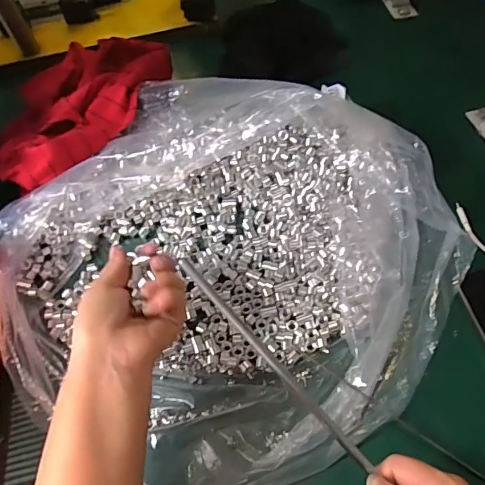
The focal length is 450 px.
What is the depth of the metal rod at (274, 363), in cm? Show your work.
Edge pixels: (179, 260), (372, 473)
Real size ≈ 22.1 cm
Size in pixels = √((372 − 179)² + (473 − 260)²) = 287 px
Depth = focal length × real size / size in pixels = 450 × 22.1 / 287 = 34.7 cm
